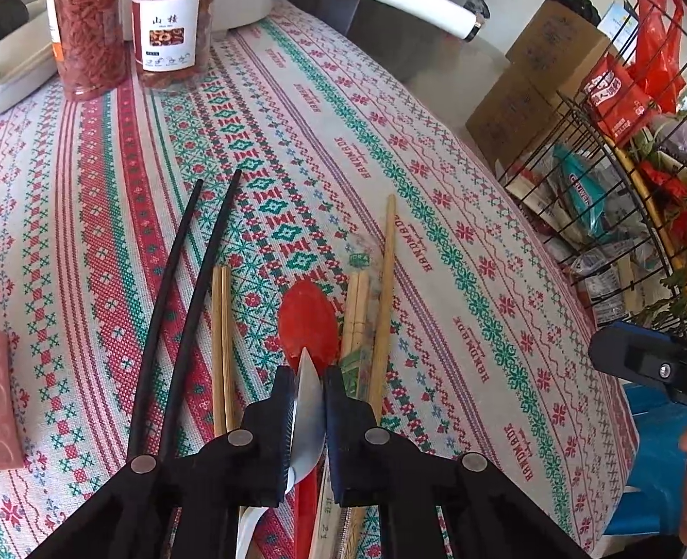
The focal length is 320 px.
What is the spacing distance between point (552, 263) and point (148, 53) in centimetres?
35.7

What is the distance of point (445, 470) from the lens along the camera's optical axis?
6.5 centimetres

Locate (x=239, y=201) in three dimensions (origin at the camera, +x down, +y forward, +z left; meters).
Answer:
(-0.044, 0.164, 0.056)

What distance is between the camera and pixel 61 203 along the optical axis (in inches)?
4.93

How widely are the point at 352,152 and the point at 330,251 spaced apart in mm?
87

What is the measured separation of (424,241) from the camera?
0.635 ft

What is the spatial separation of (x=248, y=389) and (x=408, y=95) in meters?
0.30

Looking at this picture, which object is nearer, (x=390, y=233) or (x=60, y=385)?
(x=60, y=385)

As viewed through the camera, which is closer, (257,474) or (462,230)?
(257,474)

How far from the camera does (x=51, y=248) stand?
114 mm

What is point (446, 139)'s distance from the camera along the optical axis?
10.16 inches

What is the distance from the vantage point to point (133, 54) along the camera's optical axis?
18.5 centimetres

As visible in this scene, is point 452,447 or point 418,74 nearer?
point 452,447

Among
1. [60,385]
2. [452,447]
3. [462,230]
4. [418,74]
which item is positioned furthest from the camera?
[418,74]

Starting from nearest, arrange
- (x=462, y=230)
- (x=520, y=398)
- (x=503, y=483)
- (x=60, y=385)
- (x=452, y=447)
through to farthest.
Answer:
(x=503, y=483), (x=60, y=385), (x=452, y=447), (x=520, y=398), (x=462, y=230)

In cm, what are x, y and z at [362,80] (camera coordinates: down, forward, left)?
(-19.3, 26.5, -2.3)

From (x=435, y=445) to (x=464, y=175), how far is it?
0.20 meters

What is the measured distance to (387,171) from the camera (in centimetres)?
21.2

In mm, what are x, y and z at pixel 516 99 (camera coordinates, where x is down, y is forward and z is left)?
(-552, 754, -547)

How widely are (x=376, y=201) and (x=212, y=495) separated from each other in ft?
0.59

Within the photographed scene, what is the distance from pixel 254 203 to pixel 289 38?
247mm

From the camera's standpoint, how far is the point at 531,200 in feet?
1.15

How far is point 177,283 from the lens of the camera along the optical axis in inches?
5.26
